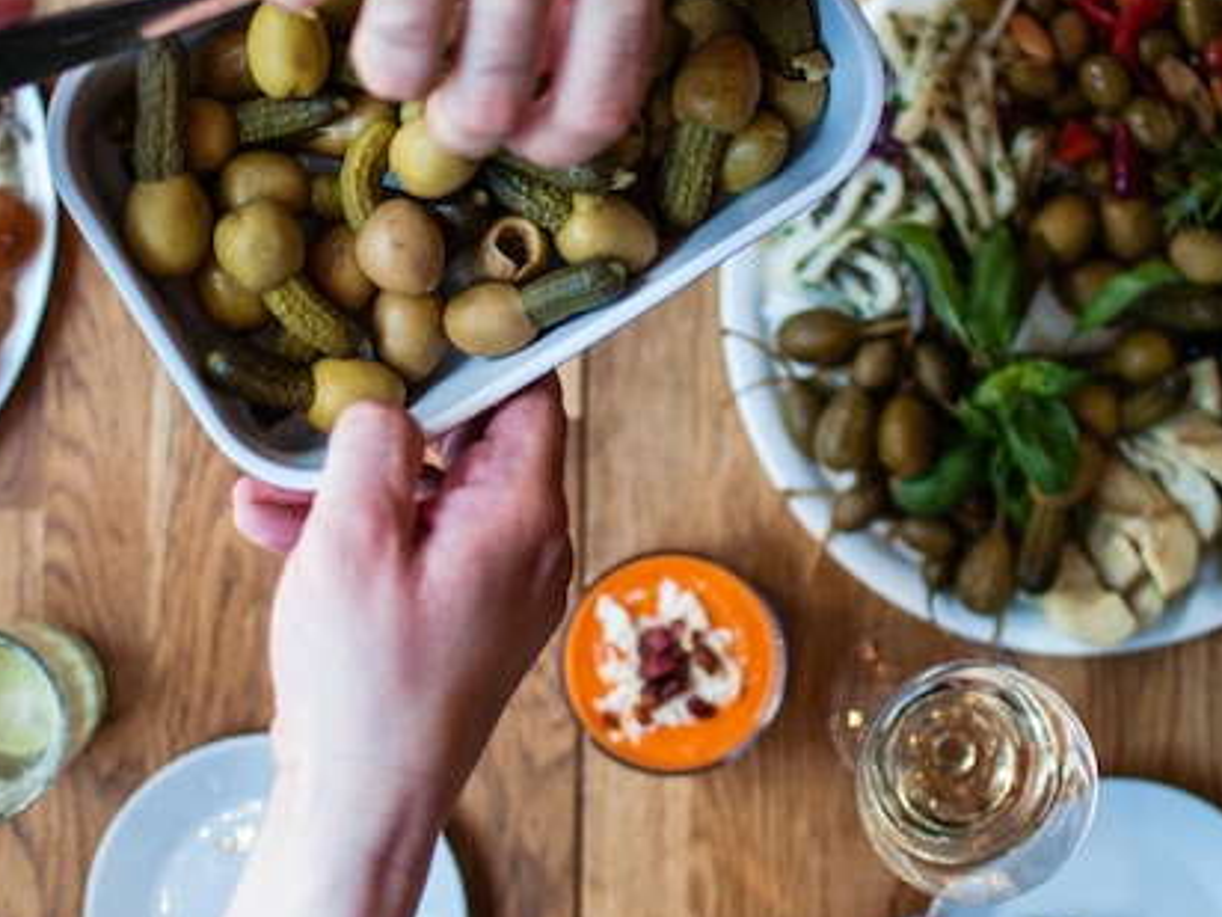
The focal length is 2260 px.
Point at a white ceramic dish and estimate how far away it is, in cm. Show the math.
Pixel: (487, 378)
Edge pixels: (143, 330), (867, 28)
Apparent size = sqrt((867 - 143)**2 + (330 - 28)**2) = 784 px
Physical size ~ 25.3 cm
Depth = focal length * physical size / apparent size = 2260 * 25.3 / 784 = 72.9 cm
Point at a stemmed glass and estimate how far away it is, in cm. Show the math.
Pixel: (965, 770)
Edge pixels: (843, 666), (1069, 859)
Apparent size = sqrt((1069 - 843)**2 + (859 - 666)**2) = 297 px
Physical size ~ 11.5 cm
Depth = focal length * physical size / apparent size = 2260 * 11.5 / 297 = 87.5 cm
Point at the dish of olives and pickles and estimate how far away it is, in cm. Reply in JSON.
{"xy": [1101, 304], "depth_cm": 88.7}
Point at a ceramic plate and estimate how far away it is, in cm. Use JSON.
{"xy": [778, 301], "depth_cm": 92.1}
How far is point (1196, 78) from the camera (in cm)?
91.4
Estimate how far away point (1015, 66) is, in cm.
91.4
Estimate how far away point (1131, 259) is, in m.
0.91
